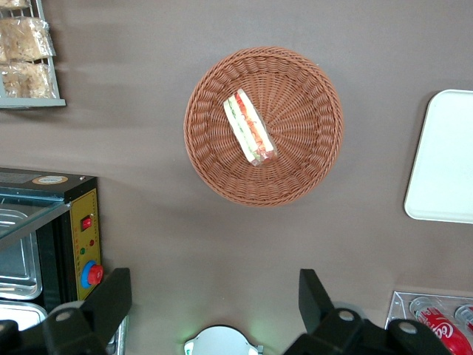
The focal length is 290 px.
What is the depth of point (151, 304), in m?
0.71
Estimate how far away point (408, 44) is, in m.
0.53
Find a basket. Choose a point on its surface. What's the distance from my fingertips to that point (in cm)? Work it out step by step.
Where the fingertips would meet: pixel (217, 273), depth ≈ 16.3 cm
Basket: pixel (310, 148), depth ≈ 57.2 cm
Forward = object depth − fingertip depth = 57.2 − 16.3 = 40.9 cm
Right of the fingertips ≈ 15.6 cm
Down from the fingertips ≈ -11.8 cm
Distance = √(forward² + right² + down²) = √(40.9² + 15.6² + (-11.8)²) = 45.3 cm
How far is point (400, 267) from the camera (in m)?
0.65
